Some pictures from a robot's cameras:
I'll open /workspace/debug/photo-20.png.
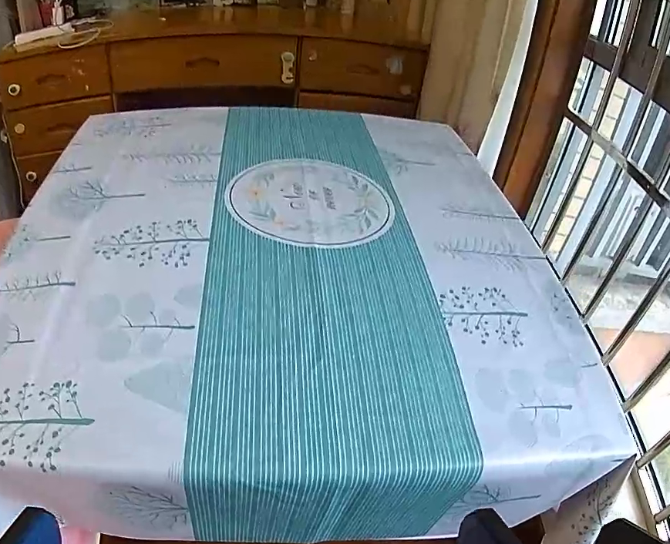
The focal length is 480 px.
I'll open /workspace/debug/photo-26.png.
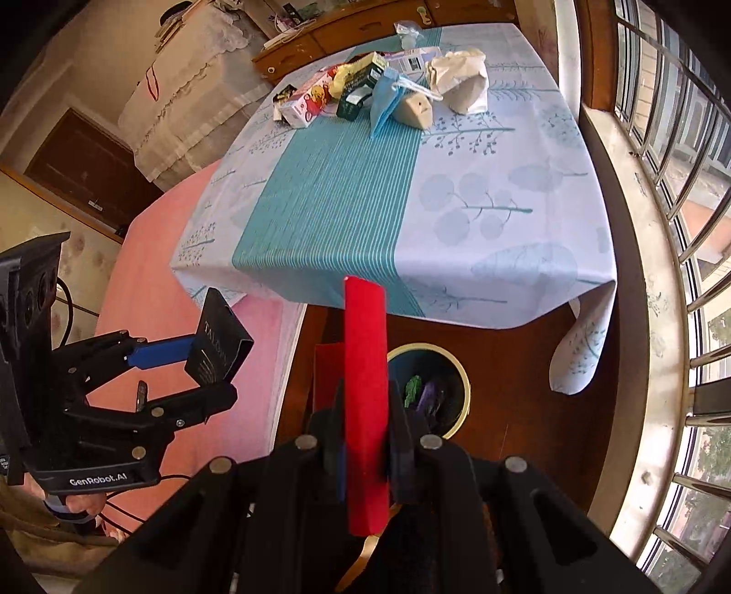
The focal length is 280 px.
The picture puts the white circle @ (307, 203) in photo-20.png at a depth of 22.3 inches.
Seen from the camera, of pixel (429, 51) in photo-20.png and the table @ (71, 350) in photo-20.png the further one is pixel (429, 51) in photo-20.png.
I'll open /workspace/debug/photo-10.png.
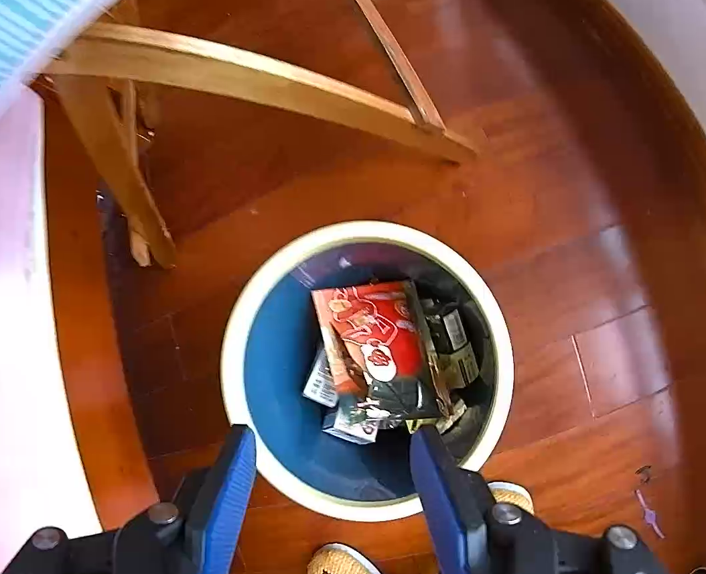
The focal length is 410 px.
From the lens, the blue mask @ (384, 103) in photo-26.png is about 9.6 inches away.
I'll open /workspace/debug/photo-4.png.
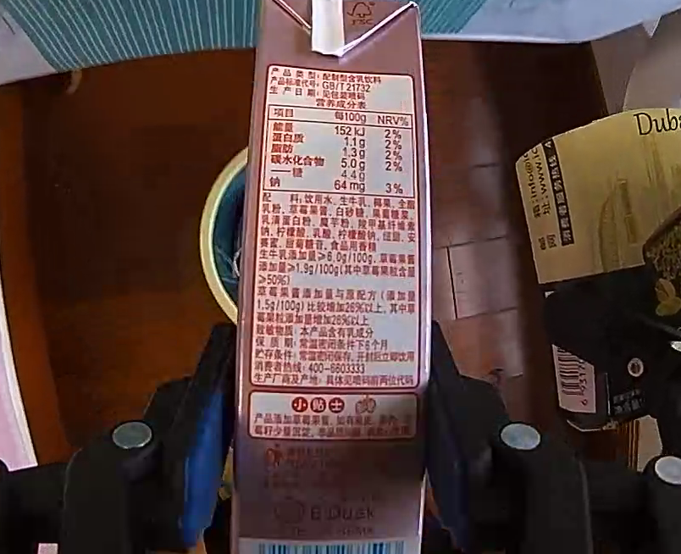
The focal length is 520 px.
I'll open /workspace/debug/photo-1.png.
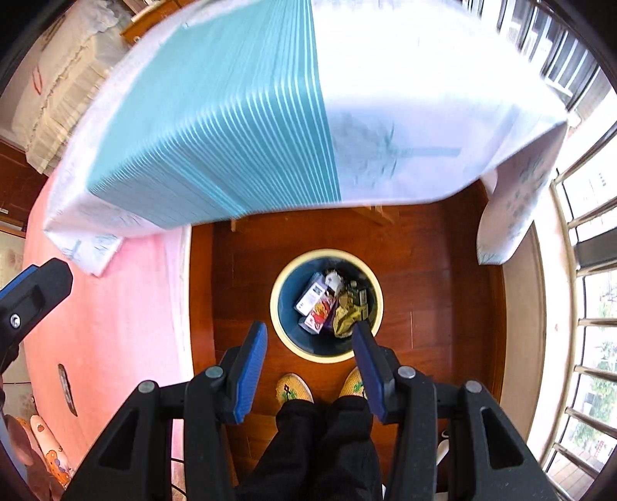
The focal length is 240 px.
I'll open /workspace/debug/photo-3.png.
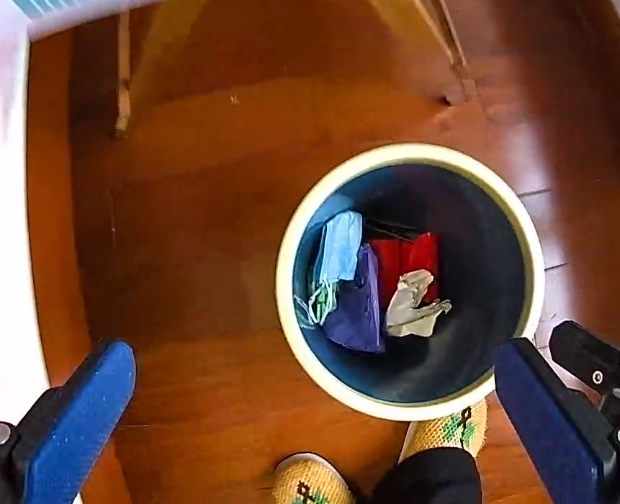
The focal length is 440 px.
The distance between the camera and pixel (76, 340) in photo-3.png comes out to 16.5 inches.
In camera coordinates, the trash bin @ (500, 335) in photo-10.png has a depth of 11.0 inches.
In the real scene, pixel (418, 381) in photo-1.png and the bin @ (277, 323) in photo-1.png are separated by 17.7 inches, point to point.
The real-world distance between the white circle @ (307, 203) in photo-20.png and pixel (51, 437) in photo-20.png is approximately 15.2 inches.
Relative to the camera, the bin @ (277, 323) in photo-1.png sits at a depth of 19.5 inches.
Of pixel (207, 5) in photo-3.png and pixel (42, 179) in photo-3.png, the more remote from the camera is pixel (207, 5) in photo-3.png.
